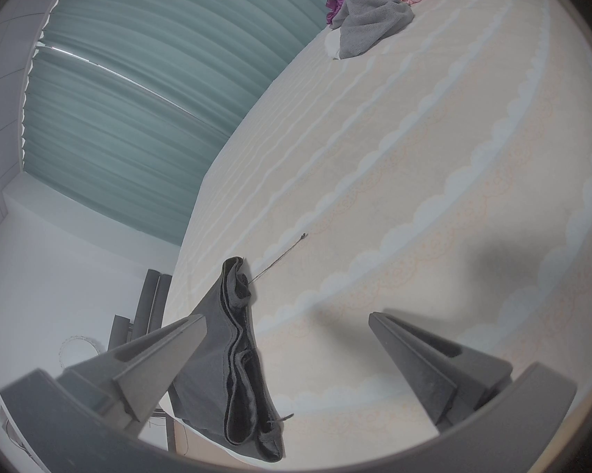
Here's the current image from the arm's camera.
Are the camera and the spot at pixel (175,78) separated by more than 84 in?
Nope
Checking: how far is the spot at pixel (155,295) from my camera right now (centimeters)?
167.1 cm
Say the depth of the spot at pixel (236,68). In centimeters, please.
98.5 cm
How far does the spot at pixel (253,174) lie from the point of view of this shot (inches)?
14.4 in
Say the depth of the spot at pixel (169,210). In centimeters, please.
177.6 cm
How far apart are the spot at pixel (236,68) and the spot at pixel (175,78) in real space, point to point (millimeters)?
490 mm
